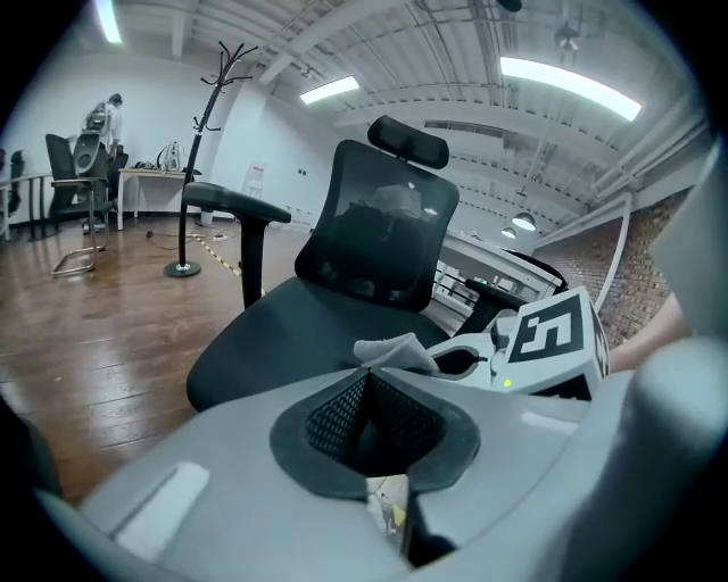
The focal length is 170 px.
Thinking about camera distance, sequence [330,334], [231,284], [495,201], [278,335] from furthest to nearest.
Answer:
1. [495,201]
2. [231,284]
3. [330,334]
4. [278,335]

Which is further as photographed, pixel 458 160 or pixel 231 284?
pixel 458 160

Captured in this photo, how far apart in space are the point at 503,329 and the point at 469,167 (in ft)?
15.492

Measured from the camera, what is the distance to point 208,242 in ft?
5.102

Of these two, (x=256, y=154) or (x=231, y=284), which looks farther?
(x=256, y=154)

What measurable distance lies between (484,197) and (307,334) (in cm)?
604.4

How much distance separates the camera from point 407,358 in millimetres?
180

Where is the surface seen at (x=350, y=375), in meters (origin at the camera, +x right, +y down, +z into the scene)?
(-0.009, 0.054, 0.096)

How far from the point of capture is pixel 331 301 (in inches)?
17.50

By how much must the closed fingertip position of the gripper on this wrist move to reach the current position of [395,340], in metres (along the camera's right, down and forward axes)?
(0.026, 0.008, 0.078)

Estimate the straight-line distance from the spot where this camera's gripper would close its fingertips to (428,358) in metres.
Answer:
0.095

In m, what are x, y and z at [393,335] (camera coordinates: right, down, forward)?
(0.063, 0.113, 0.379)

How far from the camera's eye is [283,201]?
328.7cm

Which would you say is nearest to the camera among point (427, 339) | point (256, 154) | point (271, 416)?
point (271, 416)

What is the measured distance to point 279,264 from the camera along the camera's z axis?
1.714 metres

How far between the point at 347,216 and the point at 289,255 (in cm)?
182.2

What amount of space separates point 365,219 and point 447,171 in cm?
495.1

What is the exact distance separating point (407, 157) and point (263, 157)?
11.126 ft

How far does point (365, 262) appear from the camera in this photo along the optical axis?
560 mm

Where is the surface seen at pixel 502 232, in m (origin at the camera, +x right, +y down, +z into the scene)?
(4.312, -1.707, 4.428)

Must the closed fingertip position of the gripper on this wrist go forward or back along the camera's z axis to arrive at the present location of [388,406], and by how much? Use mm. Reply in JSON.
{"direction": "back", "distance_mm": 26}

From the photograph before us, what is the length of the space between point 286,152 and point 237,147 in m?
1.003

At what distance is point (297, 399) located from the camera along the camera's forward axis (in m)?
0.069

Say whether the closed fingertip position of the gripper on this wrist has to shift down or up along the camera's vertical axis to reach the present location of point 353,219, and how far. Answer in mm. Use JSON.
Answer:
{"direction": "up", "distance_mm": 272}

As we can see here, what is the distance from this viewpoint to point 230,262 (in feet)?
4.427

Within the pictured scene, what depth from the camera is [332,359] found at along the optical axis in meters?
0.238

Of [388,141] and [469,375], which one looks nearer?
[469,375]
